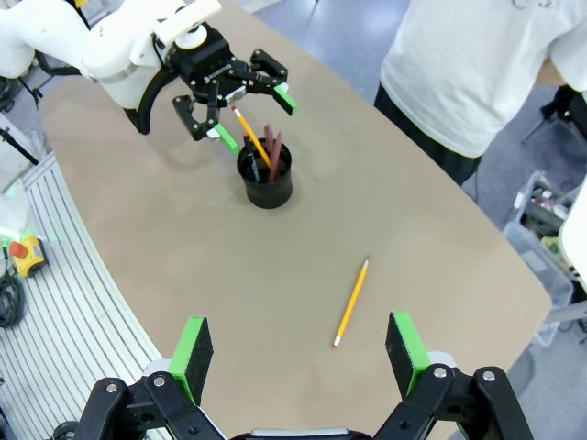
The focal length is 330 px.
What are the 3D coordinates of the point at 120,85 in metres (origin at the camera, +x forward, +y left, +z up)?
(0.444, 0.273, 0.225)

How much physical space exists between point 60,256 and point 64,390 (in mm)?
334

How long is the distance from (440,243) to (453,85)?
0.340 m

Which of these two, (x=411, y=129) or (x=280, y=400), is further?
(x=411, y=129)

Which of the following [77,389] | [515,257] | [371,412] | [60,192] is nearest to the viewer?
[371,412]

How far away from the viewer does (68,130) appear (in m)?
0.641

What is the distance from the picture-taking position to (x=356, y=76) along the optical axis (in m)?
1.830

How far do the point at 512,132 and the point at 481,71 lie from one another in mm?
1568

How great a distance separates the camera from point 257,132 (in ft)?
2.035

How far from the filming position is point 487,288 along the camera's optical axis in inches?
20.49

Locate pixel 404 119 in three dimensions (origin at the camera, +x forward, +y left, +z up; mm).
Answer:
(829, -294, 292)

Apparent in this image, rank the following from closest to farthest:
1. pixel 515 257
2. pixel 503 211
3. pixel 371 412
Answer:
pixel 371 412 < pixel 515 257 < pixel 503 211

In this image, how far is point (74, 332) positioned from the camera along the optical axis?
634 mm

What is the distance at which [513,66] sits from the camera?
479mm

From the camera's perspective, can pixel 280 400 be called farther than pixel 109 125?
No

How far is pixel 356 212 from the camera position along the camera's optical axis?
56.8 cm

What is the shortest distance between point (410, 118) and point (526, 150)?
1.457 m

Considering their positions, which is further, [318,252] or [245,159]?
[318,252]

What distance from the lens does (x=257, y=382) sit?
484 mm

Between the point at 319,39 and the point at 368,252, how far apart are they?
189.1 centimetres

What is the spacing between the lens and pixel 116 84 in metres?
0.440

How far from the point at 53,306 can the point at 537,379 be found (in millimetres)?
2059

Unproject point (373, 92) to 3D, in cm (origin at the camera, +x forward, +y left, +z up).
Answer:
(178.8, -46.2, 79.1)
